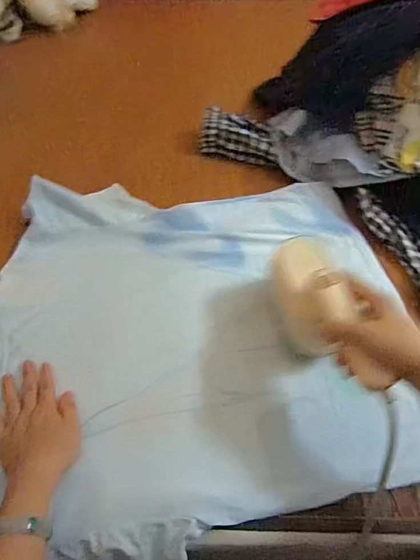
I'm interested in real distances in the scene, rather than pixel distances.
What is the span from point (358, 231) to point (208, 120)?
32.9cm

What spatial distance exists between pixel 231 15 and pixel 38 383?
1.08 meters

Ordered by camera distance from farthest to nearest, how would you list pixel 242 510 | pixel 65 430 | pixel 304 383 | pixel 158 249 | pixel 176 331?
pixel 158 249 → pixel 176 331 → pixel 304 383 → pixel 65 430 → pixel 242 510

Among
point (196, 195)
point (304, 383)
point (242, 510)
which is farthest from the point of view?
point (196, 195)

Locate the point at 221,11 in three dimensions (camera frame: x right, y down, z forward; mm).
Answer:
(29, -698, 1150)

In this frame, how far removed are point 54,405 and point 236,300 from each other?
0.27m

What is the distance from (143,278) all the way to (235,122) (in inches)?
13.99

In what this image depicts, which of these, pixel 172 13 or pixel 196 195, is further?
pixel 172 13

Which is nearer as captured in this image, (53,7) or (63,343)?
(63,343)

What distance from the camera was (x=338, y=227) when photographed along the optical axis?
0.64m

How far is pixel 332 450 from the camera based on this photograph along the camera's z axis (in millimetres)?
414

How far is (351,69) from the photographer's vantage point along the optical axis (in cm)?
65.4

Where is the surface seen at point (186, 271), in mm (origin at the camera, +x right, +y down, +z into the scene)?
(-35, -7, 577)

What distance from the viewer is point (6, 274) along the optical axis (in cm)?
54.2

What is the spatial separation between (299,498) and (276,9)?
116.6cm

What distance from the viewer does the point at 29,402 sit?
43.5 cm

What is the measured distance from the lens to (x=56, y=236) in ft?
1.91

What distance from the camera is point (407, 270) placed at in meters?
0.59

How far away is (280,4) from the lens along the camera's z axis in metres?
1.11

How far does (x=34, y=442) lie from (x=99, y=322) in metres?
0.18

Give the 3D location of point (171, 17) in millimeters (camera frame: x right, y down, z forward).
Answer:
(-104, -682, 1147)

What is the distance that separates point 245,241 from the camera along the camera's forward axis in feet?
1.99

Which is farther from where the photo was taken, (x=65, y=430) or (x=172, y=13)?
(x=172, y=13)
